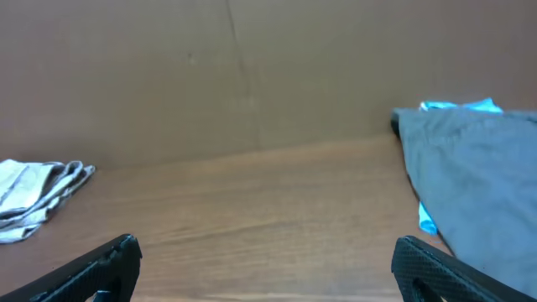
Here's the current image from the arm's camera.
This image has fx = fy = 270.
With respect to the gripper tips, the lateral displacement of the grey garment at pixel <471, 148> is 304 millimeters to the right.
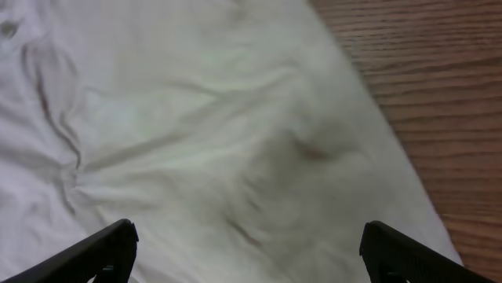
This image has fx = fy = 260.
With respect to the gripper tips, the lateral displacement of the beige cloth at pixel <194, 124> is 53 millimeters to the left.
